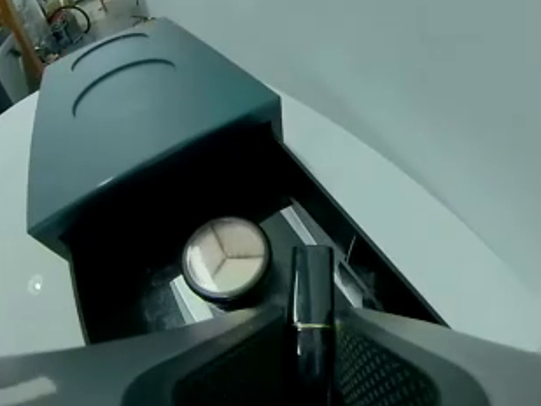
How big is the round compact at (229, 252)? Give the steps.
Physical span ~ 4.9 cm
Opposite edges: (200, 297), (250, 221)
Apparent span = sqrt((250 - 200)**2 + (297 - 221)**2) = 91 px
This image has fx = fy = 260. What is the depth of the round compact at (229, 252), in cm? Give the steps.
Depth = focal length * physical span / apparent span = 260 * 4.9 / 91 = 14.0 cm
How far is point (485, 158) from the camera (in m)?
0.135
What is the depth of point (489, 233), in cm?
15.3
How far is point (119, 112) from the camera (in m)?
0.143
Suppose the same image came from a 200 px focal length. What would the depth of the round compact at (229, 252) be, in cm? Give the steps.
Depth = focal length * physical span / apparent span = 200 * 4.9 / 91 = 10.8 cm
